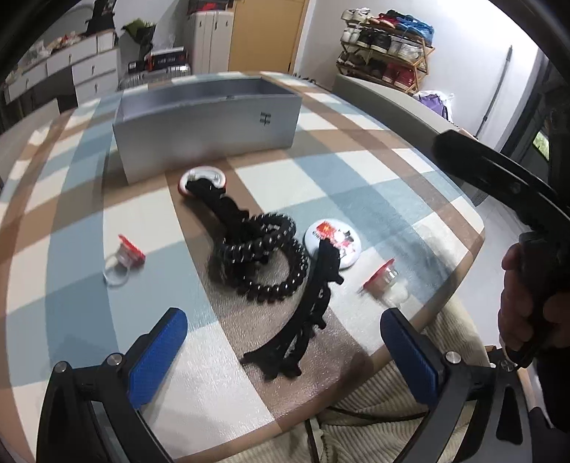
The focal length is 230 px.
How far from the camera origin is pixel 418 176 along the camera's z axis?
11.13 inches

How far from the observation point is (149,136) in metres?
0.152

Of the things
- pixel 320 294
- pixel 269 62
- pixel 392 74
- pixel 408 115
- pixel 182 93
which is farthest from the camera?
pixel 269 62

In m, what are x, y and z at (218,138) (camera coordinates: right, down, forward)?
(-0.062, -0.088, 0.194)

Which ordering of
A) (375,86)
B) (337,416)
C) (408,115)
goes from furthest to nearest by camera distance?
(375,86) > (408,115) > (337,416)

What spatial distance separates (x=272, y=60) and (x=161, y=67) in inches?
54.40

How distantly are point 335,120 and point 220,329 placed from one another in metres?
0.360

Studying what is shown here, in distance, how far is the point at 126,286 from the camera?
0.116 meters

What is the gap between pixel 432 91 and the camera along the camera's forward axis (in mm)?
1038

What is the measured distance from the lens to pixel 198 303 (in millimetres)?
121

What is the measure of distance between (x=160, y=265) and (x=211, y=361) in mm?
70

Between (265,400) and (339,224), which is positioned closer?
(265,400)

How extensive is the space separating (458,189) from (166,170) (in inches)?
16.49

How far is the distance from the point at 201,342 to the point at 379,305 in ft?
0.377

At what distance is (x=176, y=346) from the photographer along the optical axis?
92 mm

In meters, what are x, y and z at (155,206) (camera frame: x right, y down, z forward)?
(-0.104, -0.022, 0.162)

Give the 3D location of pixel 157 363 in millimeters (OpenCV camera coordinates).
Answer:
(-52, 52, 70)

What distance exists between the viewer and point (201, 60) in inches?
47.26

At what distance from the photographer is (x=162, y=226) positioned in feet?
0.494

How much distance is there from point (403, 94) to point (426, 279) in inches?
28.36

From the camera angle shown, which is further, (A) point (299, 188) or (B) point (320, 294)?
(A) point (299, 188)

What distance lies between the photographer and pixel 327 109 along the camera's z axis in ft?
1.257

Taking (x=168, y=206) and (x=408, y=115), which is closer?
(x=168, y=206)
